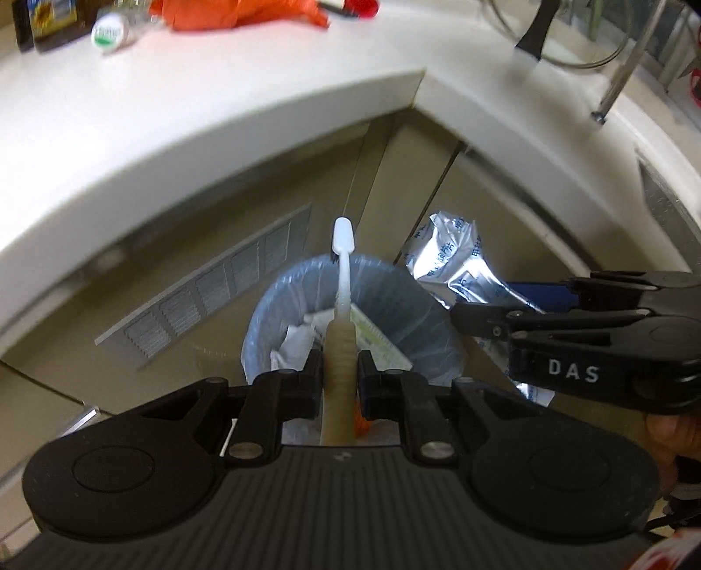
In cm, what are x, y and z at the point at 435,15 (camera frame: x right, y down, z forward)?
(16.9, -47.2, 43.0)

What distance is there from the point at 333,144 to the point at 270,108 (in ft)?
0.36

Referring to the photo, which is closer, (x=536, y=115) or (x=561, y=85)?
(x=536, y=115)

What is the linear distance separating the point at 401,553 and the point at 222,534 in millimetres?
28

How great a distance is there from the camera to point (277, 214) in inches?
10.78

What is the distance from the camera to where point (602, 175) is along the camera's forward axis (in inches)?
8.23

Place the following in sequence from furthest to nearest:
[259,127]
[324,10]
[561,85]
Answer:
[561,85] > [324,10] > [259,127]

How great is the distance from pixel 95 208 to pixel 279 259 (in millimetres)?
230

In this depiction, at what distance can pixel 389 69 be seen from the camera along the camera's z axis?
201 mm

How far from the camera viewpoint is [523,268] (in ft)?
0.93

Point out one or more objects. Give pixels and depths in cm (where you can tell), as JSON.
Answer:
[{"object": "vent grille", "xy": [210, 285], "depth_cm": 27.3}, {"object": "round bin", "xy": [272, 316], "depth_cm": 36.4}, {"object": "white toothbrush", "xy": [343, 281]}]

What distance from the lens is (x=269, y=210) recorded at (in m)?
0.26

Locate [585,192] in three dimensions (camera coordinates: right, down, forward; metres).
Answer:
(0.175, -0.062, 0.181)

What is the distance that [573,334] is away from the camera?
0.330 feet

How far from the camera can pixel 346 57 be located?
0.20 metres

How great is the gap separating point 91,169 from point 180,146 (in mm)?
44

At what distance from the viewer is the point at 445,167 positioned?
0.29 meters

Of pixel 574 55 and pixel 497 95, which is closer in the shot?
pixel 497 95
